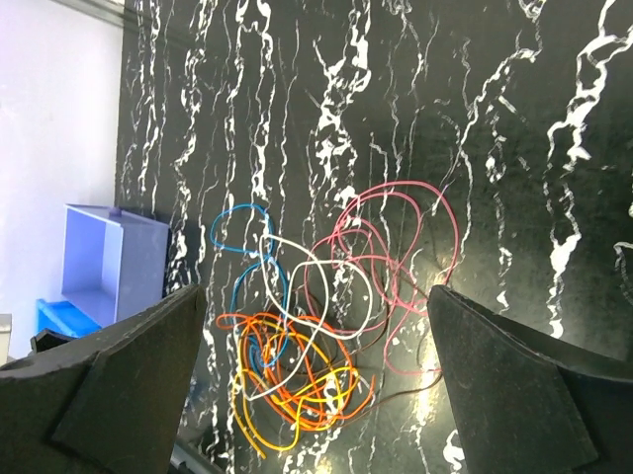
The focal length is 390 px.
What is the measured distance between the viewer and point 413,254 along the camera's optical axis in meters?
0.340

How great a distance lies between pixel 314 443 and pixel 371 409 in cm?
9.3

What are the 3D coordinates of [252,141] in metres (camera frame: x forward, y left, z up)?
(0.471, 0.082, 0.121)

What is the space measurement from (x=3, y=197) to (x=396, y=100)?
668mm

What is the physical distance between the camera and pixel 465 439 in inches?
4.41

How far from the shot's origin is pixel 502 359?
0.089 m

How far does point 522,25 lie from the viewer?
283mm

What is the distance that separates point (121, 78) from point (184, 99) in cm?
22.1

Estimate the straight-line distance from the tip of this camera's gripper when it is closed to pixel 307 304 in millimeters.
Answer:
275

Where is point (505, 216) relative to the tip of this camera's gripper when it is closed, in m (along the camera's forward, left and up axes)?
(0.143, -0.142, 0.038)

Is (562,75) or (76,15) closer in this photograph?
(562,75)

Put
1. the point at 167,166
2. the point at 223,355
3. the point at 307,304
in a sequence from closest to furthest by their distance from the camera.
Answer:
the point at 307,304
the point at 223,355
the point at 167,166

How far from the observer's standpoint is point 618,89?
248mm

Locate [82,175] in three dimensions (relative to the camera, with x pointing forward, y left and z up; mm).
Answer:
(726, 450, 125)

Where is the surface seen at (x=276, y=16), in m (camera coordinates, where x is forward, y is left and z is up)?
(0.443, 0.051, 0.260)

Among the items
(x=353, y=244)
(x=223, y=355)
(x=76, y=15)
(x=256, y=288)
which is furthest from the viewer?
(x=76, y=15)

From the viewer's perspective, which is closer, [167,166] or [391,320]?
[391,320]

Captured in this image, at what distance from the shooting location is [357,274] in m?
0.377

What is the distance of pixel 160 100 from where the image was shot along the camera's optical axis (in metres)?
0.605

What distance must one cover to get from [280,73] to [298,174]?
0.396 feet

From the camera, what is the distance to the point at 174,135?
582 mm

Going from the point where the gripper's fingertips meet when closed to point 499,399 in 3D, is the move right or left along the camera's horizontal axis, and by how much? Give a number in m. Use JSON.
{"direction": "right", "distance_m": 0.044}

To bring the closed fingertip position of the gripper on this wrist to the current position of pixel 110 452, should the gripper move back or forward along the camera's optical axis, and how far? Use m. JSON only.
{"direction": "back", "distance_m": 0.068}

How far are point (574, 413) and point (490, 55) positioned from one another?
303 mm

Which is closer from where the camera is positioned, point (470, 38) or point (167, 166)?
point (470, 38)

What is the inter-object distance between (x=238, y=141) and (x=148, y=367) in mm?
424

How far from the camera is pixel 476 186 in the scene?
0.305 metres
